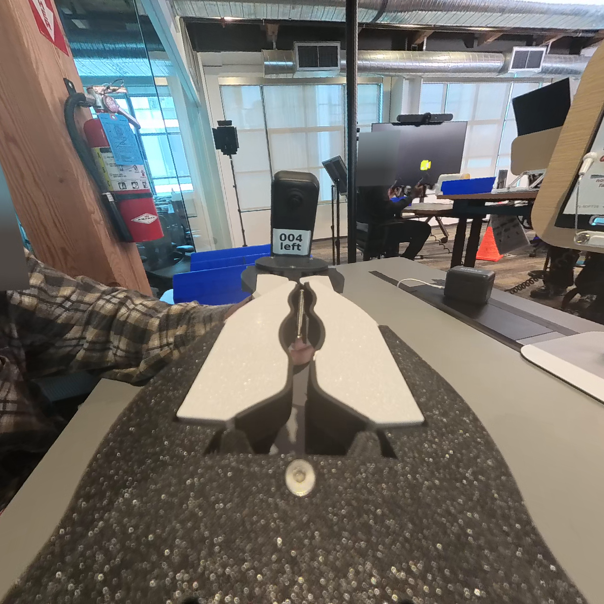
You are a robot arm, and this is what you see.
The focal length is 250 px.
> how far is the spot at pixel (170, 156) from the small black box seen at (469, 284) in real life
I get 193.5 in.
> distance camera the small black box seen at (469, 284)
That's 19.4 in.
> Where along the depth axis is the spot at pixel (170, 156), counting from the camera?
160.6 in from the camera.
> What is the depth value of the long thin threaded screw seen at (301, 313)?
Roughly 5.1 in from the viewpoint.
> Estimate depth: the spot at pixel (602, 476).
Estimated at 7.9 in.
